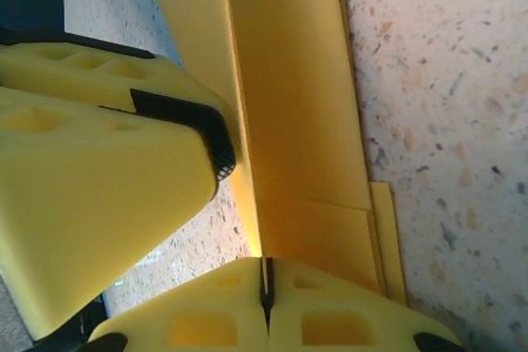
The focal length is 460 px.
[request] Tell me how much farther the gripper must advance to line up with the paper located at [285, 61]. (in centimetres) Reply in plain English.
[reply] Along the tool axis, the paper located at [285, 61] sits beyond the tool tip by 2.3 centimetres.
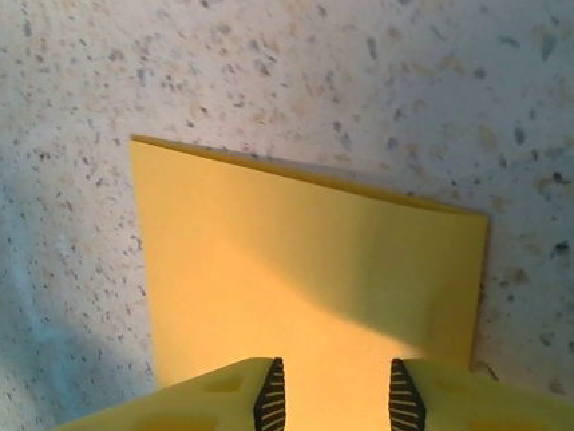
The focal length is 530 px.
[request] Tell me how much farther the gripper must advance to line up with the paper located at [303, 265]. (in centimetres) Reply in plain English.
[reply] Along the tool axis, the paper located at [303, 265] sits beyond the tool tip by 2.4 centimetres.
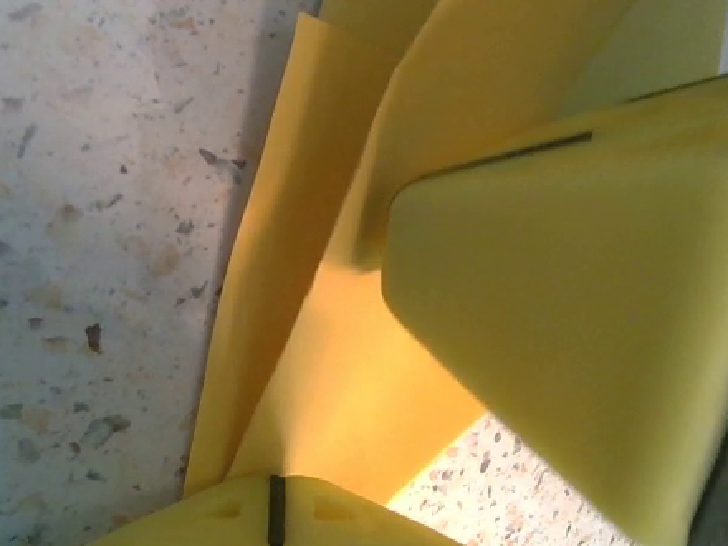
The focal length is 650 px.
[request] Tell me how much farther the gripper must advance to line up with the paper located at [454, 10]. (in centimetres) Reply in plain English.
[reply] Along the tool axis, the paper located at [454, 10] sits beyond the tool tip by 2.8 centimetres.
